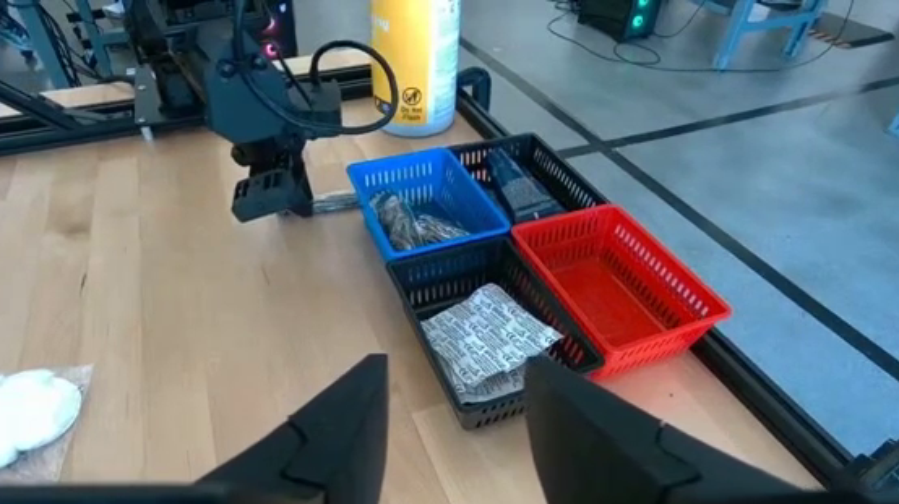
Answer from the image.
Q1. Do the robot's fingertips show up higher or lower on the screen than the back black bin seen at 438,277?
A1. lower

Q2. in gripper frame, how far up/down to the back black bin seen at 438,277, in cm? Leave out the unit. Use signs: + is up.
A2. -9.5

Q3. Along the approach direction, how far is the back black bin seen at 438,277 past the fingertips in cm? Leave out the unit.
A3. 33.9

